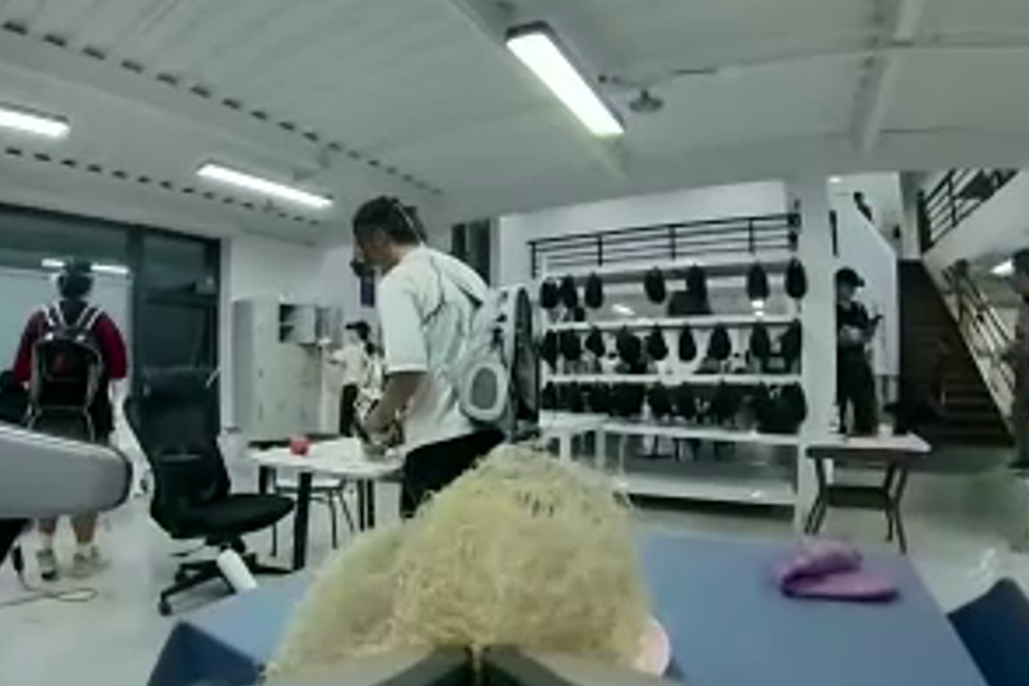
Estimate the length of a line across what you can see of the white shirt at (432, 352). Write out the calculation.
Actual span ≈ 55.4 cm
Edges: (432, 250), (432, 442)
Apparent span = 442 − 250 = 192 px
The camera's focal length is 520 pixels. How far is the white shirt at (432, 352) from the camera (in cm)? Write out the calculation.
Distance from the camera = focal length × actual span ÷ apparent span = 520 × 55.4 ÷ 192 = 150.0 cm
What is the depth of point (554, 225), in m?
4.829
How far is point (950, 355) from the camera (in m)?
3.836
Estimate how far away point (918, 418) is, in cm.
382.6
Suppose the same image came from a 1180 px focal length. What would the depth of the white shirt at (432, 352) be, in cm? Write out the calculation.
Distance from the camera = focal length × actual span ÷ apparent span = 1180 × 55.4 ÷ 192 = 340.5 cm
